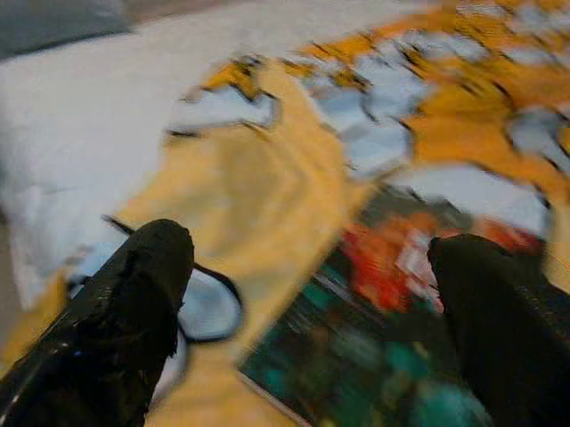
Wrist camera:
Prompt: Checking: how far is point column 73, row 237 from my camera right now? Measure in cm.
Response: 37.8 centimetres

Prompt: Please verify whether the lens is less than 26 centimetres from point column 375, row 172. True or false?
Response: false

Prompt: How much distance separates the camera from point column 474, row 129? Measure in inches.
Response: 16.1 inches

